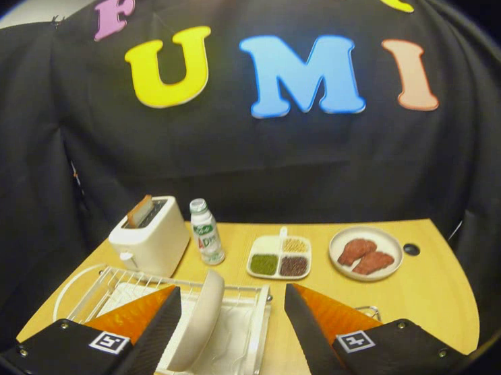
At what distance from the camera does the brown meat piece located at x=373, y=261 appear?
44.2 cm
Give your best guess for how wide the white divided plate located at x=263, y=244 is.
15.9 cm
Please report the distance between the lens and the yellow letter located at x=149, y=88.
58.1 cm
